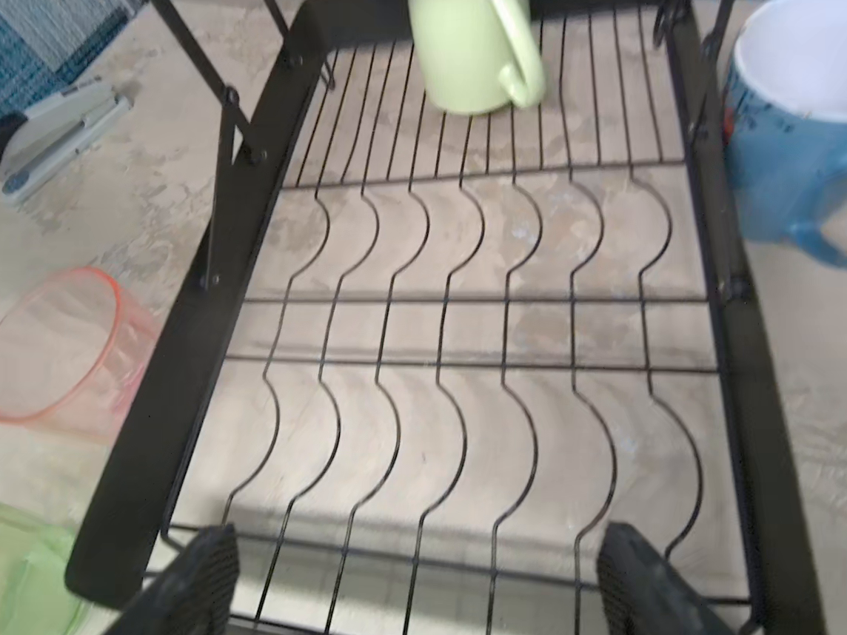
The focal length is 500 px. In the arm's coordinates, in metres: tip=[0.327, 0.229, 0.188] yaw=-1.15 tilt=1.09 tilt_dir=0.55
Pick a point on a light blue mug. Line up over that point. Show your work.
Light blue mug: at (826, 130)
Spot straight below the gripper: (503, 616)
Error right in the picture ≈ 0.159 m
Error up in the picture ≈ 0.154 m
Picture right, in the arm's axes = (cos(yaw), sin(yaw)) = (cos(-1.15), sin(-1.15)) = (0.408, -0.913)
Picture up, in the arm's axes = (-sin(yaw), cos(yaw)) = (0.913, 0.408)
Move = error right × picture right + error up × picture up = 0.159 × (0.408, -0.913) + 0.154 × (0.913, 0.408) = (0.205, -0.082) m
Goal = tip + move = (0.327, 0.229) + (0.205, -0.082) = (0.532, 0.147) m
Distance to move = √(0.205² + (-0.082)²) = 0.221 m
Already lined up (within 0.02 m)? 0.221 ≥ 0.02, so no
